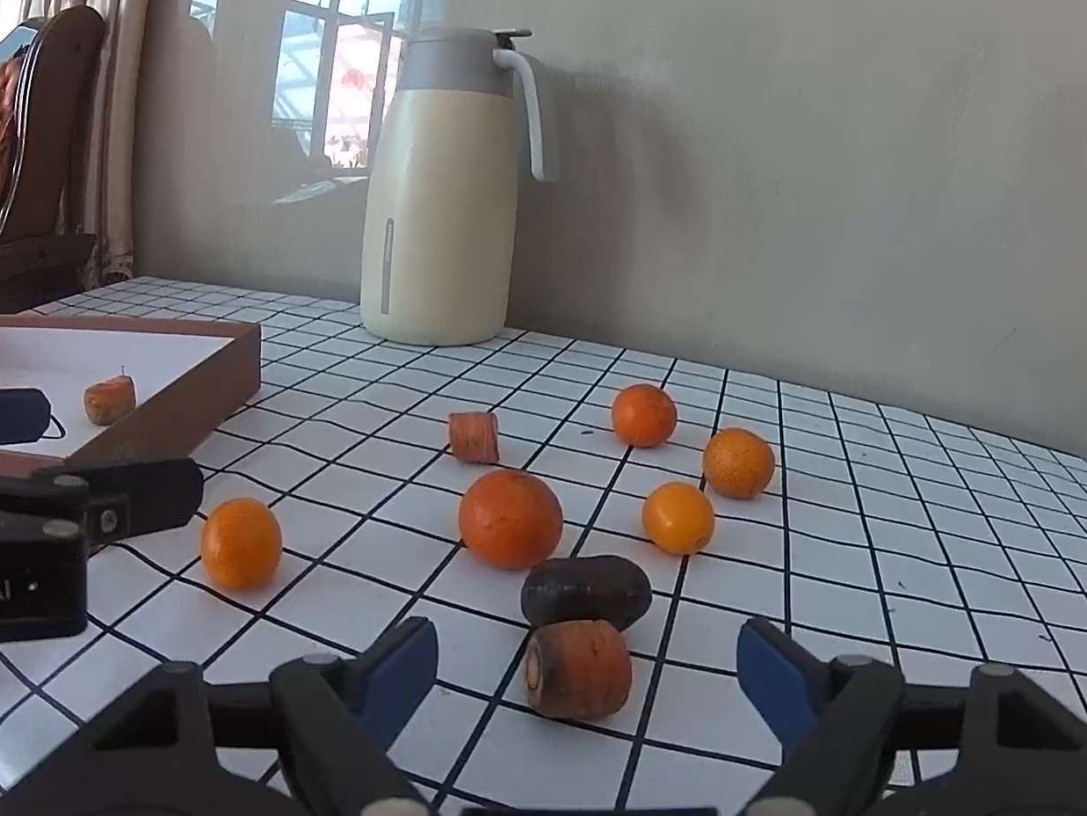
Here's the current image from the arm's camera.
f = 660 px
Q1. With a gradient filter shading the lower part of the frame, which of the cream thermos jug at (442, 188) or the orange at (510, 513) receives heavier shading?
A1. the orange

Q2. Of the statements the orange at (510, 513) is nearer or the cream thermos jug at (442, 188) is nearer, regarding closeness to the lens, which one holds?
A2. the orange is nearer

